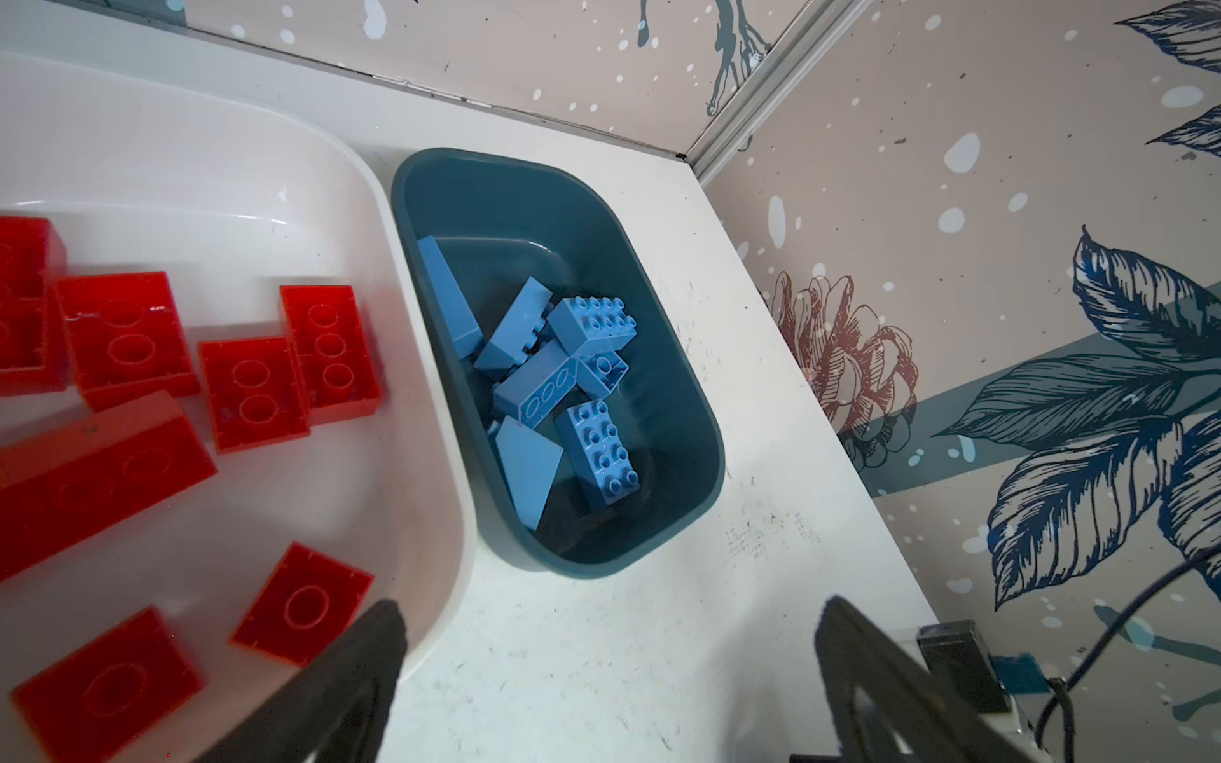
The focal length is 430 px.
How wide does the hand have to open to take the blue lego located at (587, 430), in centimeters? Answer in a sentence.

I'd put it at 3.5 cm.

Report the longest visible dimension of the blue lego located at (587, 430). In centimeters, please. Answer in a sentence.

It measures roughly 6.1 cm.

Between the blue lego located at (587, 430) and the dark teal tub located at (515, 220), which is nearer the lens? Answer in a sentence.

I'd say the blue lego.

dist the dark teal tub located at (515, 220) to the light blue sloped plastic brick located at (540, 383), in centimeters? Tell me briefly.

~13.6 cm

